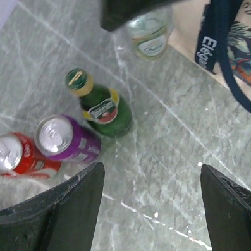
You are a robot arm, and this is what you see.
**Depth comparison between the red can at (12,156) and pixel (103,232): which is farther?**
pixel (103,232)

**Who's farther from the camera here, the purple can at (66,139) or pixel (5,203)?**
pixel (5,203)

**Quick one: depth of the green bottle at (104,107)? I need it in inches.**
12.9

